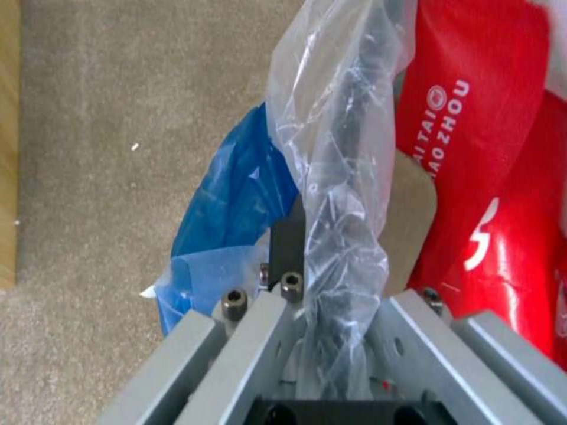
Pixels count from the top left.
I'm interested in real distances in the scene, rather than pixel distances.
How far are pixel <501, 396> and pixel <551, 398> from each other? No need to be exact.
Answer: around 12 mm
So how far is pixel <175, 163> from pixel <383, 317>? No need to be exact.
Answer: around 434 mm
Which object, pixel <383, 317> or pixel <501, 396>, has more distance to the camera?
Answer: pixel <383, 317>
is pixel <551, 398> further away than 50 mm from cam
Reply YES or NO.
Answer: YES
In this photo, does pixel <41, 215> lie less than 700 mm from the point the shot was taken from? Reply YES or NO.
Answer: YES
Say the depth of pixel <175, 163>. No need to be exact.
Answer: around 465 mm
Work out how far pixel <121, 281> is from the camera's viewpoint. No need to be exact.
Answer: around 395 mm
